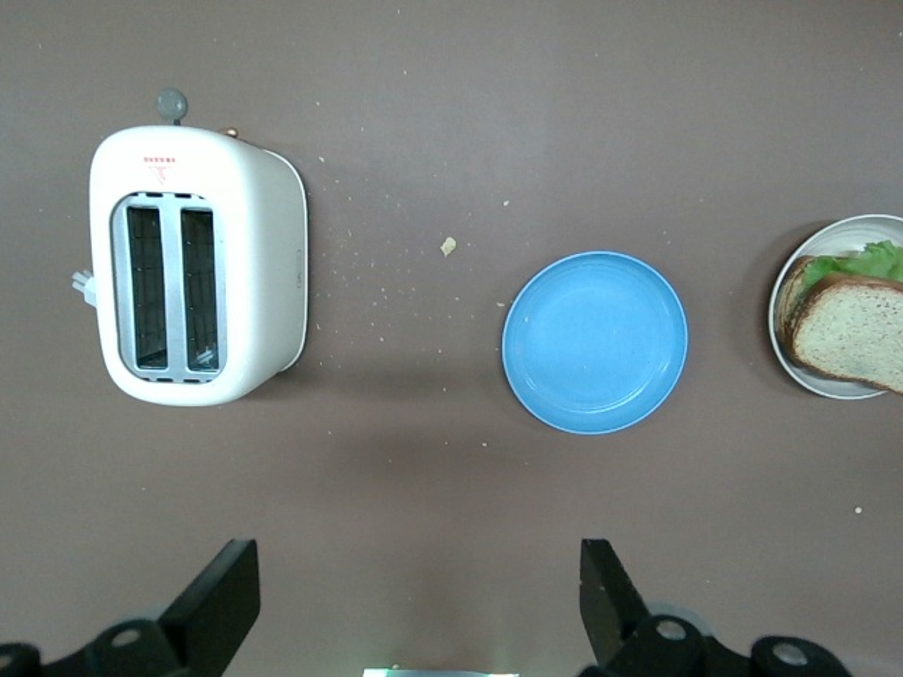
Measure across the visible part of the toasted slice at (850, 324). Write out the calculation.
Actual size: about 11.0 cm
Endpoints: (841, 379), (858, 277)
Size in the image = sqrt((858 - 841)^2 + (379 - 277)^2) = 103 px
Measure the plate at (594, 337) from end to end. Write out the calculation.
Actual size: about 19.9 cm
Endpoints: (502, 342), (687, 342)
Size in the image = 687 - 502 = 185 px
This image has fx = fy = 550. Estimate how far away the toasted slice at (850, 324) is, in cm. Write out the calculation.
Depth = focal length * actual size / size in the image = 550 * 11.0 / 103 = 58.7 cm
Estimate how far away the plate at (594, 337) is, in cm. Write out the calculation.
Depth = focal length * actual size / size in the image = 550 * 19.9 / 185 = 59.2 cm
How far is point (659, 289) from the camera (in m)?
0.579
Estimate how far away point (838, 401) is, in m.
0.622
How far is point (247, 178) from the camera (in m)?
0.422
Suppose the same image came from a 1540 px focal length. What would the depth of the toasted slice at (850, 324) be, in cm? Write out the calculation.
Depth = focal length * actual size / size in the image = 1540 * 11.0 / 103 = 164.5 cm
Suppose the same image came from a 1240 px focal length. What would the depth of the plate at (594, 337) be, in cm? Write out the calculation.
Depth = focal length * actual size / size in the image = 1240 * 19.9 / 185 = 133.4 cm
